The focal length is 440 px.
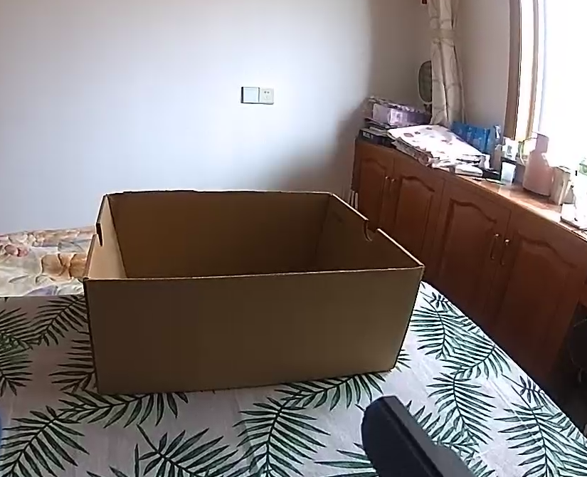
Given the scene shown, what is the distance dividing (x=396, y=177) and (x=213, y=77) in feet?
3.268

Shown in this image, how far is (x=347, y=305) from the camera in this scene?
0.384 meters

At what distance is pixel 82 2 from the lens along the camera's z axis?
5.328 feet

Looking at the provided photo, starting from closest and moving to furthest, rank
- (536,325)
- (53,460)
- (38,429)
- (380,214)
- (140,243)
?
1. (53,460)
2. (38,429)
3. (140,243)
4. (536,325)
5. (380,214)

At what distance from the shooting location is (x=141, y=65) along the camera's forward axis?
1.852 metres

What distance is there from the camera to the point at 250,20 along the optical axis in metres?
1.962

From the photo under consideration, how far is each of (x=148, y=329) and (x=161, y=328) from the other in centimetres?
1.1

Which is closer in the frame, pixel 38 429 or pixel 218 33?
pixel 38 429

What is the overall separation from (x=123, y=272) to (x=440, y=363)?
0.396 metres

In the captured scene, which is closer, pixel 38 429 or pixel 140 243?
pixel 38 429

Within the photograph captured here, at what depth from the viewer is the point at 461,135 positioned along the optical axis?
1.989 m

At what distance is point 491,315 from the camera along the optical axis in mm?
1538

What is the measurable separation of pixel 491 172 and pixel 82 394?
1.805 metres

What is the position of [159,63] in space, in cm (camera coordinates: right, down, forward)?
(-58.7, -83.5, 187.8)

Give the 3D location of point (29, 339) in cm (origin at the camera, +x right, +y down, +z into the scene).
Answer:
(-27.7, 10.7, 39.5)

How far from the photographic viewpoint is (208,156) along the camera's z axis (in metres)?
2.142

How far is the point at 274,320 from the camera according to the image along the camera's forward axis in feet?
1.192
